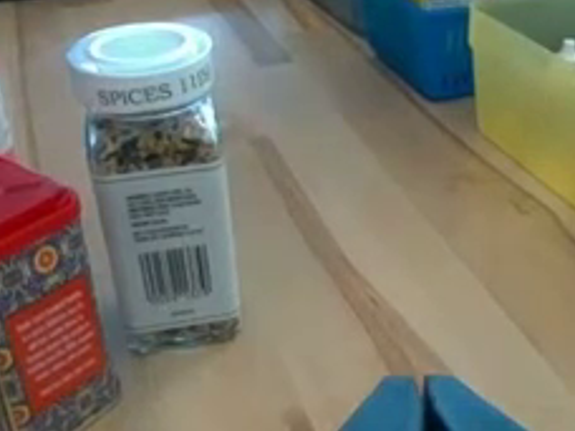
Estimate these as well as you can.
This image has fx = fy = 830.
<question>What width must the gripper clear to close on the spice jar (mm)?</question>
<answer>41</answer>
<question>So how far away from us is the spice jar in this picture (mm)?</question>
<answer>261</answer>
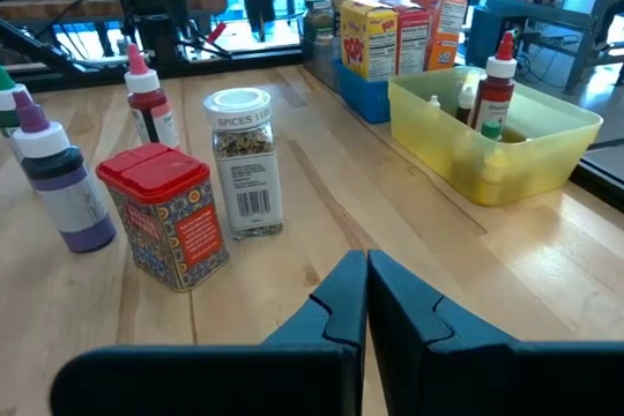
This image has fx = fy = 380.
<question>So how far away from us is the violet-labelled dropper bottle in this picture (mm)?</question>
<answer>255</answer>
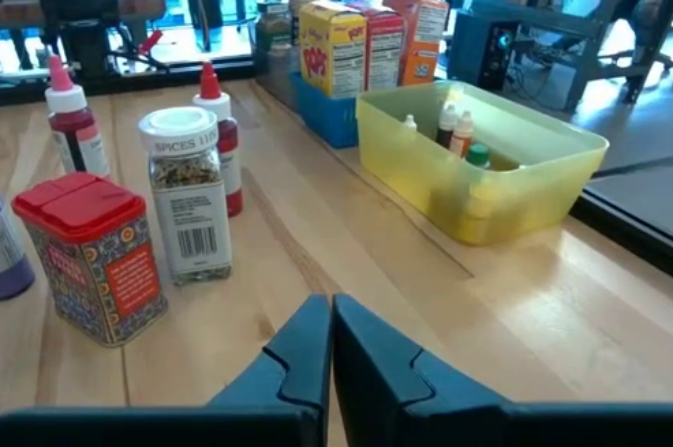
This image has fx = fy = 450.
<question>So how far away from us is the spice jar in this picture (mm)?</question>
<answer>262</answer>
